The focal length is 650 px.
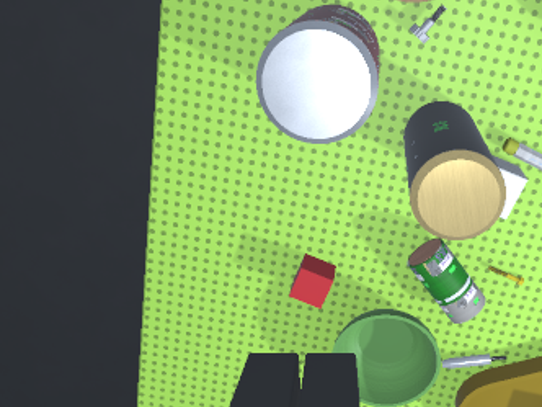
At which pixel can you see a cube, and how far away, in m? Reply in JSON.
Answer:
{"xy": [312, 281], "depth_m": 0.498}

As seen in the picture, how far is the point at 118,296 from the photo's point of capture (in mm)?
1291

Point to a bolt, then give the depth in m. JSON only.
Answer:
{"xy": [426, 25], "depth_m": 0.434}

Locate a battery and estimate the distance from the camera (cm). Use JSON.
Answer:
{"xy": [446, 280], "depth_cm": 47.4}

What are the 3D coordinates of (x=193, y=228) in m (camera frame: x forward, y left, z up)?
(0.528, 0.059, -0.020)

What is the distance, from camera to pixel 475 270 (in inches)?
19.76

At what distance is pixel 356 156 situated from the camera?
48.5cm

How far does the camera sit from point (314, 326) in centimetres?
54.3

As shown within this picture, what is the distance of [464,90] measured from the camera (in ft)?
1.492

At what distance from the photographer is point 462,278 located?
1.567ft

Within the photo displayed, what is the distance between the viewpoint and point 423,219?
353 mm

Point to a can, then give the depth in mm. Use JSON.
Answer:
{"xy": [320, 76], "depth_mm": 347}

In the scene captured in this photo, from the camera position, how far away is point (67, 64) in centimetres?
114.3
